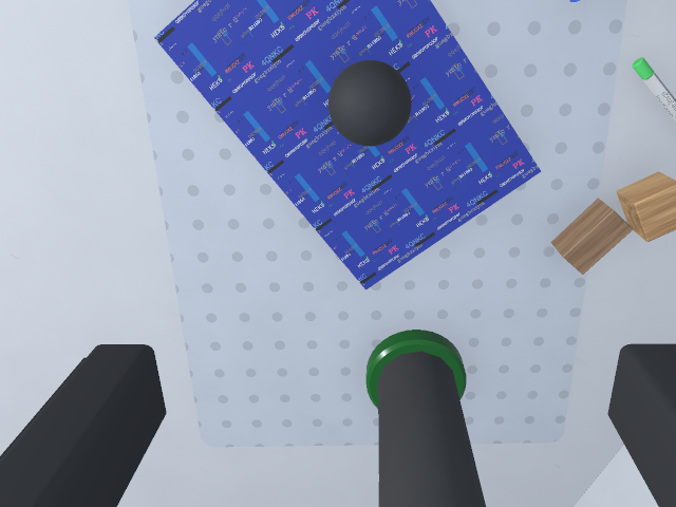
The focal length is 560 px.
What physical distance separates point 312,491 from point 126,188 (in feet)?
1.151

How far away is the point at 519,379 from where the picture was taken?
0.516 metres

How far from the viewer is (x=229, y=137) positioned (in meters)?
0.443

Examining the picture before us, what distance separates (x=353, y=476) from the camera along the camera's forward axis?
57.1cm

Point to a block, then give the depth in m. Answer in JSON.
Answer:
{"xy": [590, 236], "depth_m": 0.424}

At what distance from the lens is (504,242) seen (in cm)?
46.4

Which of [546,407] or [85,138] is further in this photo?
[546,407]

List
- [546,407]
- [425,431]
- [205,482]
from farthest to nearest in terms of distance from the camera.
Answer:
[205,482] → [546,407] → [425,431]

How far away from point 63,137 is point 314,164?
0.198 meters

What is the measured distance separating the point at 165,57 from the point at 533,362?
402 mm

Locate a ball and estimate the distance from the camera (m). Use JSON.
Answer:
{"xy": [370, 102], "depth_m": 0.355}

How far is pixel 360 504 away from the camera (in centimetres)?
58.5

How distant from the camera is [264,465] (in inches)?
22.46

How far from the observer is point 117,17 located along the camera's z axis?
1.359ft

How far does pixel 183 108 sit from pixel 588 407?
0.449 meters

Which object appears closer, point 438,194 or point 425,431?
point 425,431

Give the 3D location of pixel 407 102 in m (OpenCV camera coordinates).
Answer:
(0.046, -0.099, 0.368)

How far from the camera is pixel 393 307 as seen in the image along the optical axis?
0.493 meters

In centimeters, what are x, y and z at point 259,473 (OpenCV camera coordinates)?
(-7.9, 22.3, 57.5)

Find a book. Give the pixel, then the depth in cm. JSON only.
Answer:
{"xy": [297, 139], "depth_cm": 42.4}
